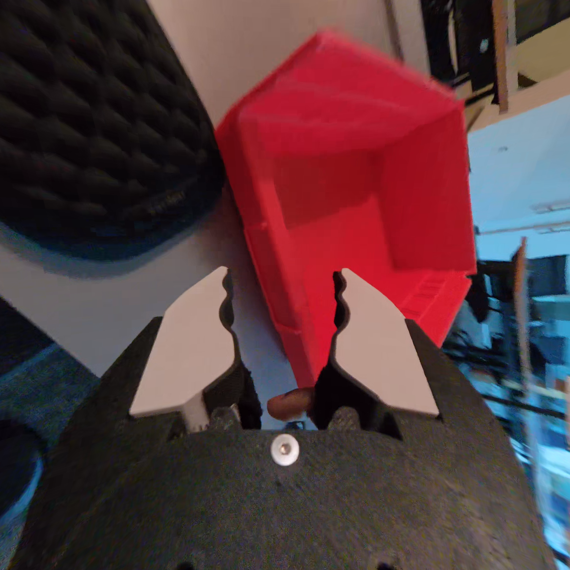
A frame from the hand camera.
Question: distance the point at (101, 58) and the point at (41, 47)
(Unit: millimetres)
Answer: 23 millimetres

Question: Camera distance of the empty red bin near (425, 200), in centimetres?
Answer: 32.7 centimetres

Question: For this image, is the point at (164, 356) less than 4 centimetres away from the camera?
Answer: No

